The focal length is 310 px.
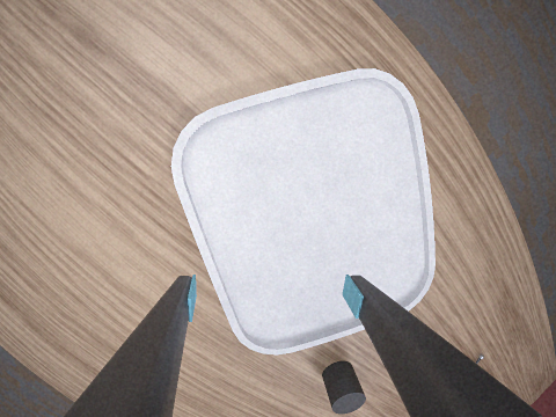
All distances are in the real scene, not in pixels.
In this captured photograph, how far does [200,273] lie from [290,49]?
207 millimetres

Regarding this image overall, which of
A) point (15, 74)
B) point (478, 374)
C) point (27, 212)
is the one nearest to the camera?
point (478, 374)

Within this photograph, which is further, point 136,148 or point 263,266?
point 263,266

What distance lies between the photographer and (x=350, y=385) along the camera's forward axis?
11.21 inches

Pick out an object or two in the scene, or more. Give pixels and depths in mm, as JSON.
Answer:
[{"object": "tray", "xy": [308, 204], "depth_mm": 259}, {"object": "cylinder", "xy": [343, 387], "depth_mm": 283}]

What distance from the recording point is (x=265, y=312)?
0.284 meters

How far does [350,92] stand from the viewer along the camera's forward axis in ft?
0.775

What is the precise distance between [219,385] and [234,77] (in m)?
0.321

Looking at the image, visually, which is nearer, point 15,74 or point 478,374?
point 478,374

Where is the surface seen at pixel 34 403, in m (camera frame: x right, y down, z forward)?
(-1.714, 1.443, 1.409)

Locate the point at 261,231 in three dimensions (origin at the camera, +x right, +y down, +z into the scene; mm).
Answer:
(-14, 19, 260)

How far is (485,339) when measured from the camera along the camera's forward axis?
35.9 cm

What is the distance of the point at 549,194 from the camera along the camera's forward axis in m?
1.414

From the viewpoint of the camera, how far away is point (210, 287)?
273 millimetres

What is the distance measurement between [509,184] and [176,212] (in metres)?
1.727

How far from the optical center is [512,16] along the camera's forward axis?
1.086 meters

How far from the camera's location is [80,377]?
29.1cm

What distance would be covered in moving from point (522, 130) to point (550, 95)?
0.379 metres
